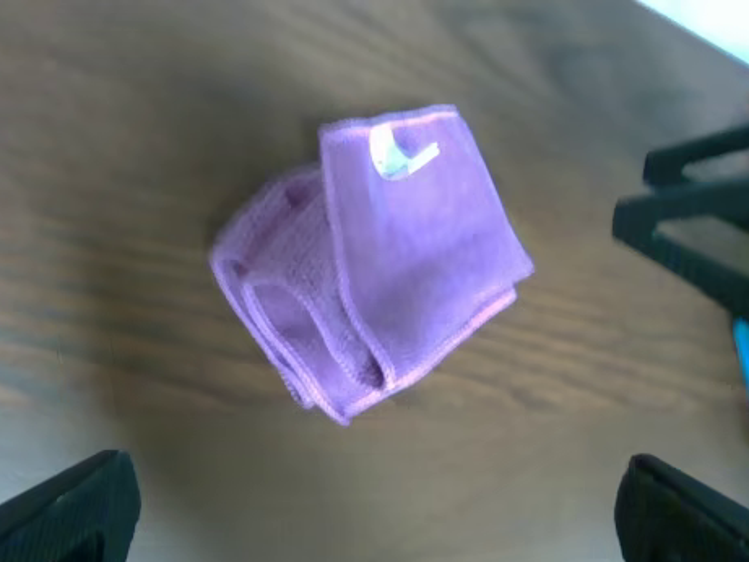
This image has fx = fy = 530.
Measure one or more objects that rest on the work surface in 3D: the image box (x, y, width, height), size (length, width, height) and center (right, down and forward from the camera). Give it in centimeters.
1. purple folded cloth: [211, 106, 322, 318]; [14.7, 11.1, 5.2]; [0.5, -1.6, 25.7] cm

